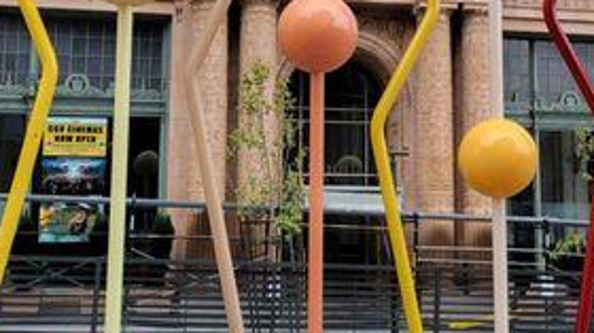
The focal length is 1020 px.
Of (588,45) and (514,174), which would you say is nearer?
(514,174)

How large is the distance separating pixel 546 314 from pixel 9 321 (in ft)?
20.9

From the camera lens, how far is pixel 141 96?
23.0m

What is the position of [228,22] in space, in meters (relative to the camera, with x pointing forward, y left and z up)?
(22.67, 1.52, 3.20)

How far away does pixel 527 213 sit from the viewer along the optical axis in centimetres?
2426

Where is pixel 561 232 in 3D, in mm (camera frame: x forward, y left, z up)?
(23813, -6185, -1542)

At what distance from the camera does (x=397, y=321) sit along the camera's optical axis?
1271cm

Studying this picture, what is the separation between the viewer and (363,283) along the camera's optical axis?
41.5 feet

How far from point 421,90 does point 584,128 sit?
14.6 feet

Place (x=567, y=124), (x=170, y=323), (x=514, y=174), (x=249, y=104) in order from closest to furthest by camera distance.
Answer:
(x=514, y=174) < (x=170, y=323) < (x=249, y=104) < (x=567, y=124)

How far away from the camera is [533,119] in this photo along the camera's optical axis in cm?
2417

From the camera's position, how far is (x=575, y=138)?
24.3m

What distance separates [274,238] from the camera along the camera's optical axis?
19729 mm

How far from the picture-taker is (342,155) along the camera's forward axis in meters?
23.7

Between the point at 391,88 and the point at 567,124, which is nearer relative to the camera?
the point at 391,88

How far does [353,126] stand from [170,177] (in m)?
4.41

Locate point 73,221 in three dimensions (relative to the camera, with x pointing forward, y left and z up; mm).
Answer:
(22073, 4727, -1156)

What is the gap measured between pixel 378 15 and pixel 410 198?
4.28 metres

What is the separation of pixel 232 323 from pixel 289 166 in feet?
37.6

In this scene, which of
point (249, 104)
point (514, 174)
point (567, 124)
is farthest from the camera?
point (567, 124)

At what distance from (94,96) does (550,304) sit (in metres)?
13.0

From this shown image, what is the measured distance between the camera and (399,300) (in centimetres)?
1272

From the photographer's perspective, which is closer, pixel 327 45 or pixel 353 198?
pixel 327 45
